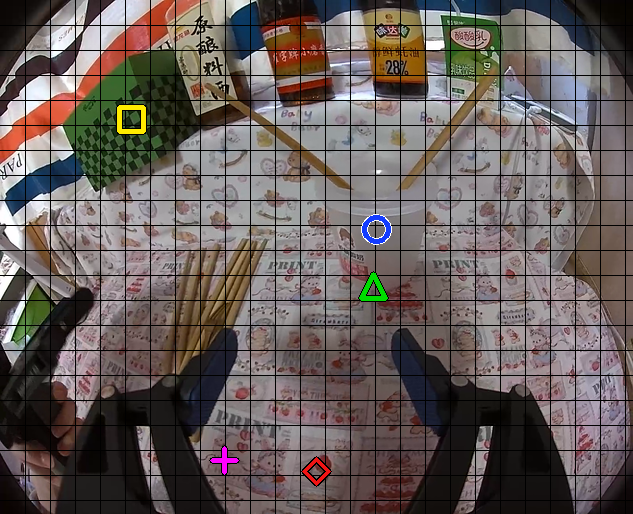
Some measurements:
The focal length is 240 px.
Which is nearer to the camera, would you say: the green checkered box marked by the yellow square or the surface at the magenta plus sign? the surface at the magenta plus sign
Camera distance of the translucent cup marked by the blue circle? around 6 inches
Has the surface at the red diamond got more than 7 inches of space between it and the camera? no
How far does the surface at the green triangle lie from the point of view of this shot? around 8 inches
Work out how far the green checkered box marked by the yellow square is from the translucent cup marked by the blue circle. around 11 inches
